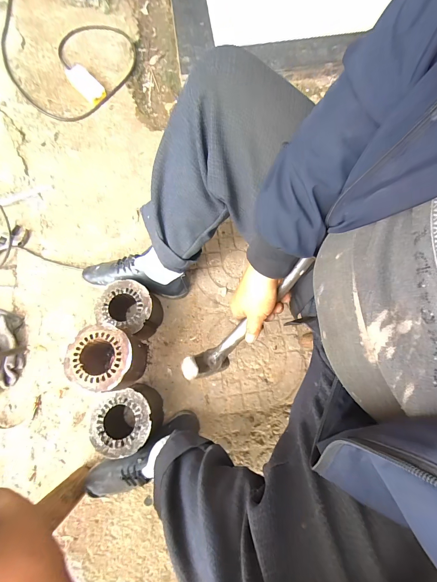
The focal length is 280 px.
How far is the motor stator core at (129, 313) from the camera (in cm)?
68.4
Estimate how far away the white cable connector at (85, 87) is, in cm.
89.7
